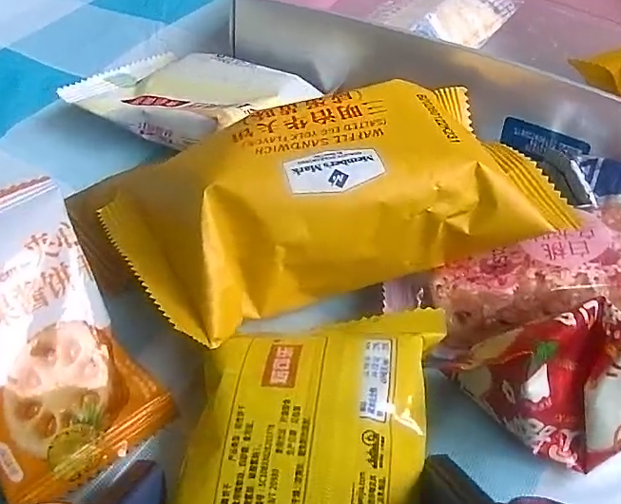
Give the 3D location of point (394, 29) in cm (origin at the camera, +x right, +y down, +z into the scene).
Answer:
(2.9, -7.7, 23.6)

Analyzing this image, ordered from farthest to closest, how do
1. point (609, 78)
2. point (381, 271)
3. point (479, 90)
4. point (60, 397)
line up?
point (609, 78) > point (479, 90) > point (381, 271) > point (60, 397)

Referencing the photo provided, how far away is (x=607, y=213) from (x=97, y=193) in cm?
15.6

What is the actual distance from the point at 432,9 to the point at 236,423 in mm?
209

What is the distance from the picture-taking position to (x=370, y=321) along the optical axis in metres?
0.174

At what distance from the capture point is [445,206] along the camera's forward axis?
6.81 inches

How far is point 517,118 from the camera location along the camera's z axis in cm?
23.5

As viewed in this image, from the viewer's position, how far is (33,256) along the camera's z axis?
155mm

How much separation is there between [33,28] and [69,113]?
8.3cm

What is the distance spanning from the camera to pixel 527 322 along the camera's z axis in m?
0.169

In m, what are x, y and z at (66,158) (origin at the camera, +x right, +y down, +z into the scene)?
(-0.087, -0.035, 0.243)

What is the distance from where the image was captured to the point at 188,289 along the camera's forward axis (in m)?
0.170

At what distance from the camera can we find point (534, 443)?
0.520 ft

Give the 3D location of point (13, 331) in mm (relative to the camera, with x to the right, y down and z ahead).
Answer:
(-67, 17, 150)

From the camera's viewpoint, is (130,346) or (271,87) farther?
(271,87)

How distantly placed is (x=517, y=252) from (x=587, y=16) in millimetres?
255

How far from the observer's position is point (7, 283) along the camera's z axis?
151 millimetres

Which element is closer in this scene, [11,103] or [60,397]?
[60,397]

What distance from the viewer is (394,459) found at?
0.142 m

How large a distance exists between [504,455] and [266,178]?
9.0cm

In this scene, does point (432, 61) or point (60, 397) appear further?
point (432, 61)

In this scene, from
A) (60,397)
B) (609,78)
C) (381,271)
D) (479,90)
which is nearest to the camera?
(60,397)
